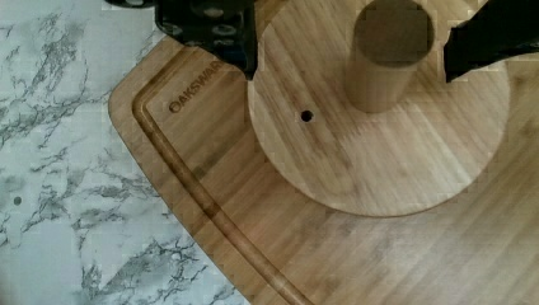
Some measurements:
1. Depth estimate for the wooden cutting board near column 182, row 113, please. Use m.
0.252 m
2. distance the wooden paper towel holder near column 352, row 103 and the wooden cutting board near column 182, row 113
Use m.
0.109 m
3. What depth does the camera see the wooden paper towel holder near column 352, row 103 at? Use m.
0.216 m
